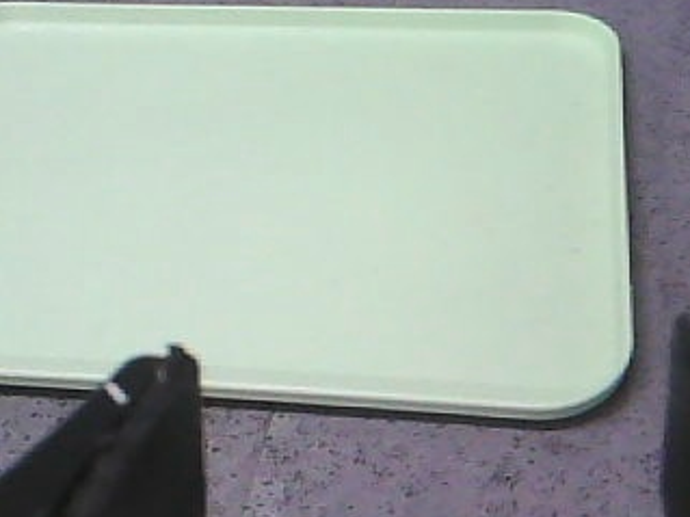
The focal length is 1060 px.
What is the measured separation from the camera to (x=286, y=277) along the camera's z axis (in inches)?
17.05

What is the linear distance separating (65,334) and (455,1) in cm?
29.3

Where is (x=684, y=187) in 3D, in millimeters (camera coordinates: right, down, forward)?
(147, -31, 455)

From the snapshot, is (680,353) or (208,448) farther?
(208,448)

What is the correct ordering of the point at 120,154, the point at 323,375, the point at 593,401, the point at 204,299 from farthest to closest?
the point at 120,154 > the point at 204,299 > the point at 323,375 > the point at 593,401

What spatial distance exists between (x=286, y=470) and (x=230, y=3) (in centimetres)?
32.6

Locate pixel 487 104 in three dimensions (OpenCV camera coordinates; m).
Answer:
(0.068, -0.073, 0.504)

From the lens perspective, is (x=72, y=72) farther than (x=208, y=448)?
Yes

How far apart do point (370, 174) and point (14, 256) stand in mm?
155

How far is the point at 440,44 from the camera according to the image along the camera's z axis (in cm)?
54.7

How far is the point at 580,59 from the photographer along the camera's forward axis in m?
0.526

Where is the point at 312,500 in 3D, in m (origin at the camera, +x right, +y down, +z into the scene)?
(-0.010, 0.079, 0.365)

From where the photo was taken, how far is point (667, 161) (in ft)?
1.534

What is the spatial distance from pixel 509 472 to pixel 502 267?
0.092 m

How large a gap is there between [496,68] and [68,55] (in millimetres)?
233

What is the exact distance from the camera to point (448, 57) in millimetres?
537

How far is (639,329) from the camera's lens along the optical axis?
400mm

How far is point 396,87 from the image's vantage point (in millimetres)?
521

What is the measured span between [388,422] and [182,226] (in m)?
0.135

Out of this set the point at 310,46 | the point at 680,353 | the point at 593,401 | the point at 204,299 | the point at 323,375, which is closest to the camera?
the point at 680,353

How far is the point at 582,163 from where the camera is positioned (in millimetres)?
466

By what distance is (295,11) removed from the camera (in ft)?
1.881
